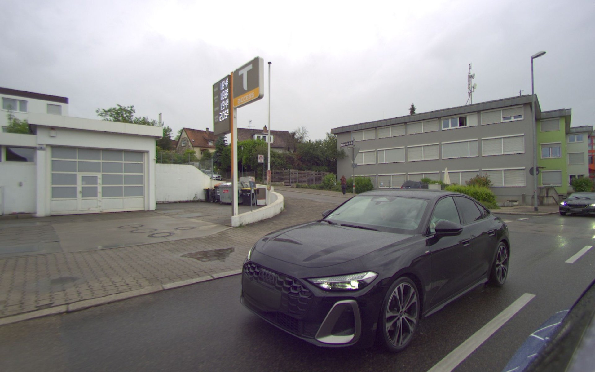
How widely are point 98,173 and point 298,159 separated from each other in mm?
28942

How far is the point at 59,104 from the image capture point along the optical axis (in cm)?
3256

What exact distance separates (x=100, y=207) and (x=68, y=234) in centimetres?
763

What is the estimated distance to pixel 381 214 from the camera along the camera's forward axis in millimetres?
4999

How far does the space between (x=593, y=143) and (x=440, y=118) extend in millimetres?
35679

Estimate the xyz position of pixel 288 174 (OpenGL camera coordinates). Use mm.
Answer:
(-573, 942, -35448)

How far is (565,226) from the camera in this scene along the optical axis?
1237 centimetres

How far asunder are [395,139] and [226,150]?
21.8 meters

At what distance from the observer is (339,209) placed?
182 inches

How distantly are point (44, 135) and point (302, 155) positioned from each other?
104ft

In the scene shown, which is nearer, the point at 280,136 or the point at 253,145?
the point at 253,145

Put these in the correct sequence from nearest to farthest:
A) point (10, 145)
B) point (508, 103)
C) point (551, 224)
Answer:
point (551, 224) < point (10, 145) < point (508, 103)

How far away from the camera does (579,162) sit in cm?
4676

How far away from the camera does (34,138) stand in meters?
13.9

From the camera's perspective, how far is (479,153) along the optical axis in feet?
108

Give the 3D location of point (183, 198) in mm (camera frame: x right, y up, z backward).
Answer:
(-8526, -1215, -23788)

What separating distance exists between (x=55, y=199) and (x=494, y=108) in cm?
3745

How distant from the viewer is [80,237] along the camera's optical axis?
8.31m

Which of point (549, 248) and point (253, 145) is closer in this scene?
point (549, 248)

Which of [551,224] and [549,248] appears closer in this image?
[549,248]

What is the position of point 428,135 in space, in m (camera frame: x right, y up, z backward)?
(16.01, 5.35, -36.45)

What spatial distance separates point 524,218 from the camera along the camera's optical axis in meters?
14.9

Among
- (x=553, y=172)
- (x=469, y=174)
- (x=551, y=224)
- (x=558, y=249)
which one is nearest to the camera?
(x=558, y=249)
